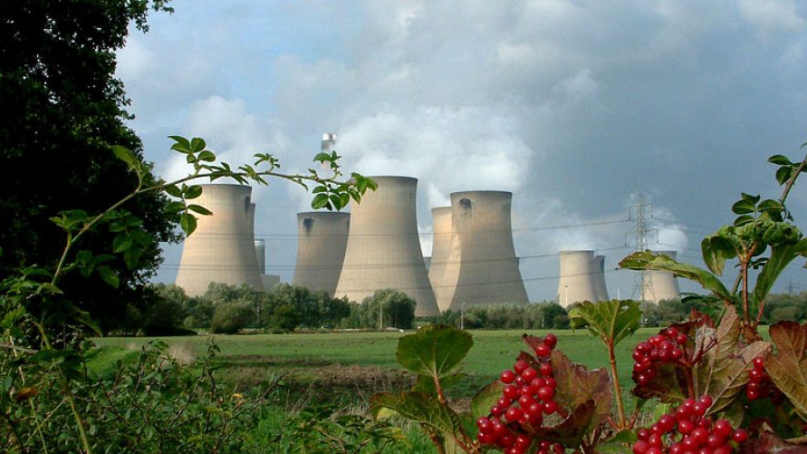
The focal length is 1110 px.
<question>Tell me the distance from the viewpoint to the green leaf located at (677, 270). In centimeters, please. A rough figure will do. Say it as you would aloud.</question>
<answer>Seventy-two centimetres</answer>
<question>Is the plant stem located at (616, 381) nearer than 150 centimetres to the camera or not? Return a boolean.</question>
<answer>True</answer>
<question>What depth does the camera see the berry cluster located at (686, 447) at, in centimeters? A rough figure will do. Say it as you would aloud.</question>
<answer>Sixty-six centimetres</answer>
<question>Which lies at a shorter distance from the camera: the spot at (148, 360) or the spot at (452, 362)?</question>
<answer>The spot at (452, 362)</answer>
